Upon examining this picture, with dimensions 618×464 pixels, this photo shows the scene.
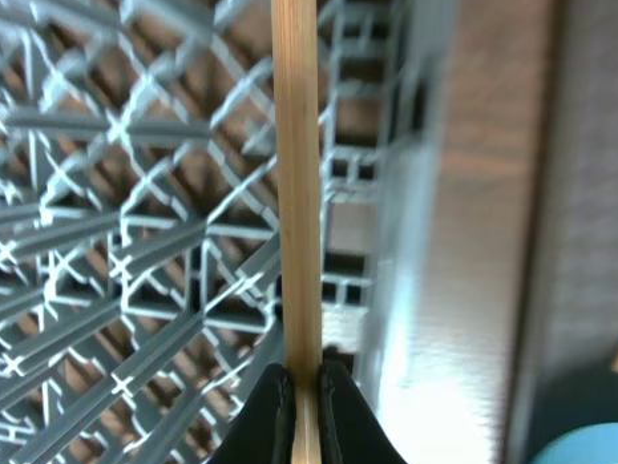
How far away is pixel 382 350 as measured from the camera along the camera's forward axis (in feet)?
0.815

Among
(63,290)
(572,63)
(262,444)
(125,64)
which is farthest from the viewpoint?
(63,290)

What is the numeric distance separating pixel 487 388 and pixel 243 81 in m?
0.215

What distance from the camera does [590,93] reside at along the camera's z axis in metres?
0.210

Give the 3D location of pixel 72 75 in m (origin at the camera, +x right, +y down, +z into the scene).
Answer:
(-0.135, -0.090, 0.241)

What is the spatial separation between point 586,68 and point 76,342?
0.323 meters

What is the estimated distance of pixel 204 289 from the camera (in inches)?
9.80

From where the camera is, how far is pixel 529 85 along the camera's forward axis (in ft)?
0.709

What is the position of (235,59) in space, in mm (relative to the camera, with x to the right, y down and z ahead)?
(-39, -90, 225)

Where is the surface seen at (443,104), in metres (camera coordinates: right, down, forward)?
(0.069, -0.066, 0.224)

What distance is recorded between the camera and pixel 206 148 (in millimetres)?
238

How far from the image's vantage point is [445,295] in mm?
241

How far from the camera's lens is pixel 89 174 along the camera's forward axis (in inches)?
9.82

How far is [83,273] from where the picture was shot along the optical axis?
25.7 cm

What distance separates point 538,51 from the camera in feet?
0.698

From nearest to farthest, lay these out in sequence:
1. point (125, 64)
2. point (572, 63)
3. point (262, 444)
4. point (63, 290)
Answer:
point (262, 444), point (572, 63), point (125, 64), point (63, 290)

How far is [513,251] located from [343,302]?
0.094 meters

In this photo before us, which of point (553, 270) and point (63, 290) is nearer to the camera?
point (553, 270)

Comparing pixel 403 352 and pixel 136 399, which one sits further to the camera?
pixel 136 399

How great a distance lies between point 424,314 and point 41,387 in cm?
25.7

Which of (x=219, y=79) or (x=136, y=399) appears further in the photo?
(x=136, y=399)

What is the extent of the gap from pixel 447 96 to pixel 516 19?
4.7cm
